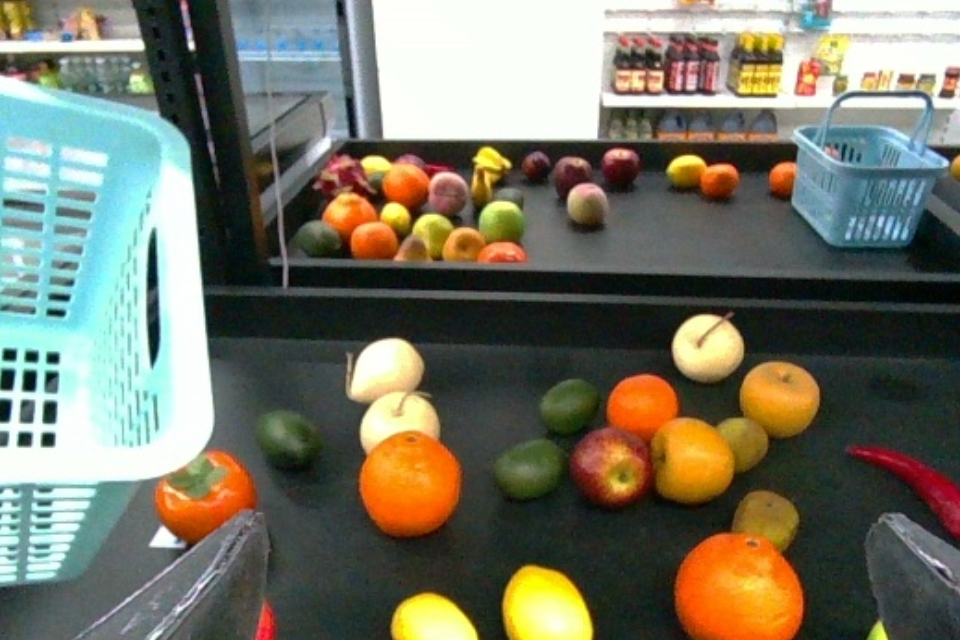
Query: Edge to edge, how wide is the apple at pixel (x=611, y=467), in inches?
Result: 3.2 in
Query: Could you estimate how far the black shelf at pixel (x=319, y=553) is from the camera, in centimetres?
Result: 71.1 cm
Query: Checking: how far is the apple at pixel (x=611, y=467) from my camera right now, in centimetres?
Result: 73.6 cm
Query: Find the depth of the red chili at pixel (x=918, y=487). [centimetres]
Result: 76.8 cm
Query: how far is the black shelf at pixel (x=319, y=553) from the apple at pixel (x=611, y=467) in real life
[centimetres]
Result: 29.8 cm
